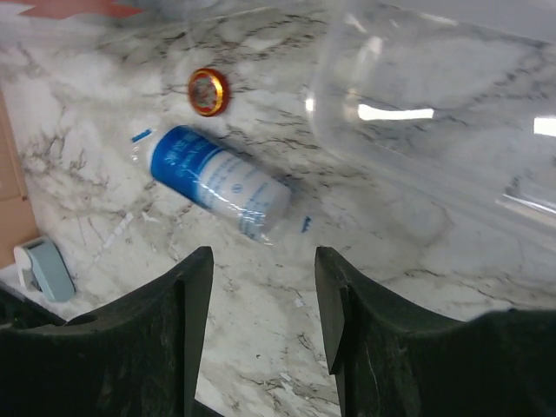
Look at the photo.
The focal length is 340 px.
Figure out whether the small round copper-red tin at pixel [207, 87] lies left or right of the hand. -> That's left.
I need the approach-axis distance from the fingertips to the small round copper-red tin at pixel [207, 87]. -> About 9.0 centimetres.
